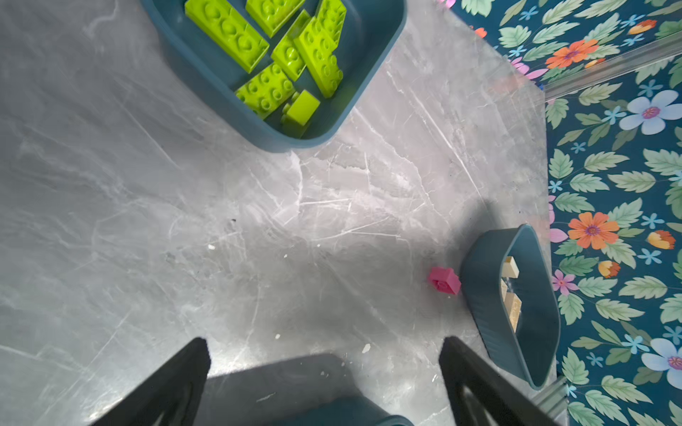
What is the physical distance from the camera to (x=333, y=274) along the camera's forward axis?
0.271 m

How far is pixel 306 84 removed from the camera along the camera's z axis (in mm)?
261

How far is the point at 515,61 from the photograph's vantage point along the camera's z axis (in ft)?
1.903

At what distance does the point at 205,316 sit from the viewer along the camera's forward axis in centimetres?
20.4

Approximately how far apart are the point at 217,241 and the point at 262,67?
0.164m

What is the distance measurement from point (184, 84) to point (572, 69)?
869 mm

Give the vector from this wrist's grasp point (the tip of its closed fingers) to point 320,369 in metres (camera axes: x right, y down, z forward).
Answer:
(-0.008, 0.105, 0.163)

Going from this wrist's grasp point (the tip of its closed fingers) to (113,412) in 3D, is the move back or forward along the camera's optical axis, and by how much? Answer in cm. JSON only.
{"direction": "back", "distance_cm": 3.3}

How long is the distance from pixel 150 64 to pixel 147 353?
8.43 inches

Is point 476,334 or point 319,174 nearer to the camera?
point 319,174

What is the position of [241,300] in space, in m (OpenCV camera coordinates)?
(-0.080, 0.073, 0.220)

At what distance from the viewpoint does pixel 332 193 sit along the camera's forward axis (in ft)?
0.907

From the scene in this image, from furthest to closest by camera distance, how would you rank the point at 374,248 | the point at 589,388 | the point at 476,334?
the point at 589,388, the point at 476,334, the point at 374,248

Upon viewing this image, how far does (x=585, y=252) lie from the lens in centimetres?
61.0

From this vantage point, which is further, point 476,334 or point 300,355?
point 476,334

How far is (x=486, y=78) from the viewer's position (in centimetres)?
49.0

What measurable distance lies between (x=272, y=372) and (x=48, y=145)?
0.793 feet

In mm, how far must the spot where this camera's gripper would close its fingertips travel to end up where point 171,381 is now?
52

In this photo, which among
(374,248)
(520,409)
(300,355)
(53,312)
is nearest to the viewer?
(520,409)

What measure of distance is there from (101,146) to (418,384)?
0.428 meters

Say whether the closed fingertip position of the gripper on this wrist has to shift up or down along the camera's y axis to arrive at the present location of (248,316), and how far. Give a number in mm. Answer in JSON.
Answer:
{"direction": "down", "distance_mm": 38}

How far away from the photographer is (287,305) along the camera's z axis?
24.1cm

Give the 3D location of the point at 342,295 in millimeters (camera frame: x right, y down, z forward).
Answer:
(15, 87, 276)

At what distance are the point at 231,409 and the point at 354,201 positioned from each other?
22.6cm

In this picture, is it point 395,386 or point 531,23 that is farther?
point 531,23

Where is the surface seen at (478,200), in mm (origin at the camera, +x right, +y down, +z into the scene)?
(282, -26, 447)

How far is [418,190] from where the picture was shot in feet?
1.167
